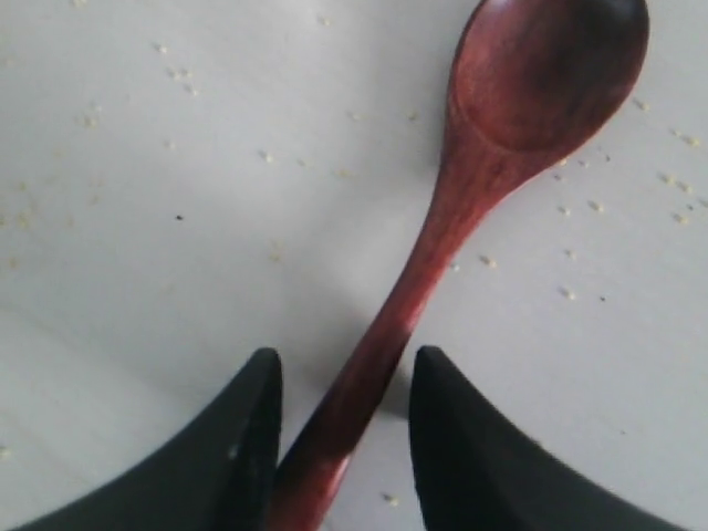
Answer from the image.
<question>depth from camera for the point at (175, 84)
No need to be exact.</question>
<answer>Depth: 15 centimeters.</answer>
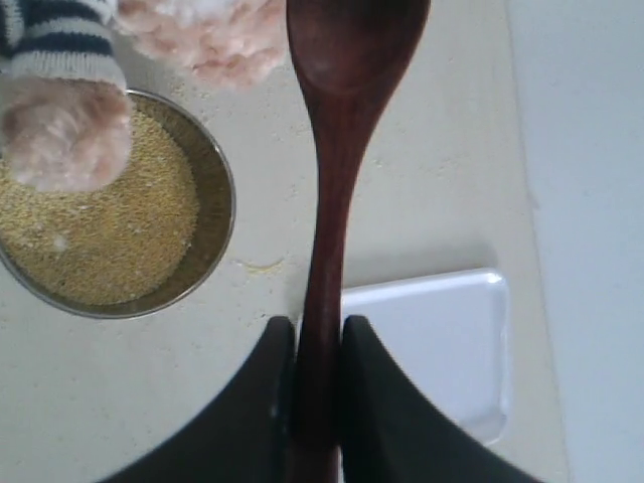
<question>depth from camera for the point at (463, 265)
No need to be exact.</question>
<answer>Depth: 52 centimeters.</answer>
